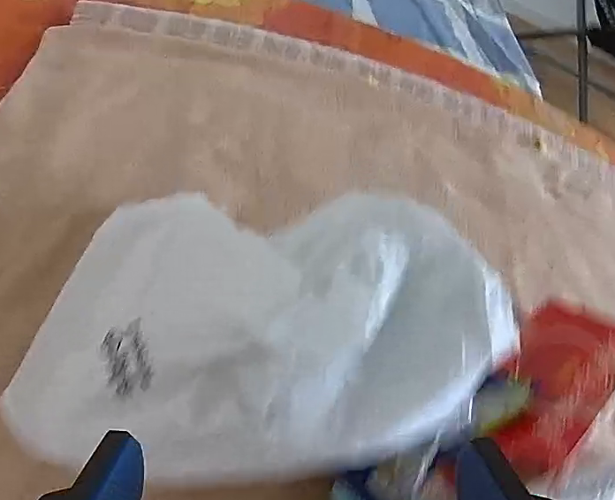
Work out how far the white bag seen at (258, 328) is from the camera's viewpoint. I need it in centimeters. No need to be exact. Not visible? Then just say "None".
Approx. 18 cm
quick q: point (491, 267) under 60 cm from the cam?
Yes
